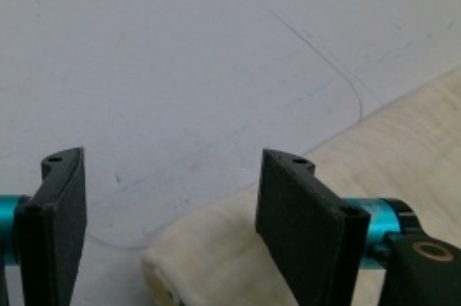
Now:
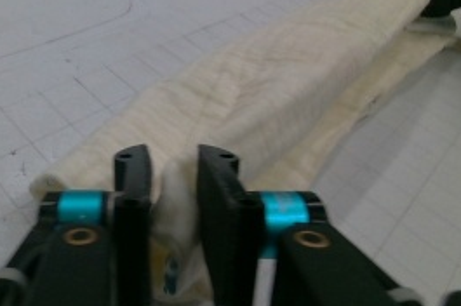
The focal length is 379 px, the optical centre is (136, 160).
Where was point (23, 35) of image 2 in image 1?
[228, 171]
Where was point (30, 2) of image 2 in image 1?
[226, 101]
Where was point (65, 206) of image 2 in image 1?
on the gripper
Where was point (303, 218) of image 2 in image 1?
on the gripper
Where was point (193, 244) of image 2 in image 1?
moved
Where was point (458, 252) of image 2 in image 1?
out of view
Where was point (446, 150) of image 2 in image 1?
out of view
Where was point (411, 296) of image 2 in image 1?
on the gripper
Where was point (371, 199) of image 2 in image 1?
out of view
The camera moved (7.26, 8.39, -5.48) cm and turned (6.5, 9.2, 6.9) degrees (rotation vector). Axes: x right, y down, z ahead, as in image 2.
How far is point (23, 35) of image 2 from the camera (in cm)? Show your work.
Same point in image 1: (228, 171)
Lens distortion: small
With the camera's turn undone = (228, 171) rotated by (-6.5, -9.2, -6.9) degrees = (169, 206)
Parallax in y = 206 − 35 = 171 px
Pixels from centre = 206 − 160 = 46 px
Depth = (focal length × move down − pixels from centre × move ahead) ÷ parallax = (379 × 8.39 − 46 × (-5.48)) ÷ 171 = (3179.81 − (-252.08)) ÷ 171 = 3431.89 ÷ 171 = 20.1 cm
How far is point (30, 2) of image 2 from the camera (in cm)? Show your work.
Same point in image 1: (226, 101)
Lens distortion: small
With the camera's turn undone = (226, 101) rotated by (-6.5, -9.2, -6.9) degrees = (158, 139)
Parallax in y = 139 − 2 = 137 px
Pixels from centre = 139 − 160 = -21 px
Depth = (focal length × move down − pixels from centre × move ahead) ÷ parallax = (379 × 8.39 − (-21) × (-5.48)) ÷ 137 = (3179.81 − 115.08) ÷ 137 = 3064.73 ÷ 137 = 22.4 cm
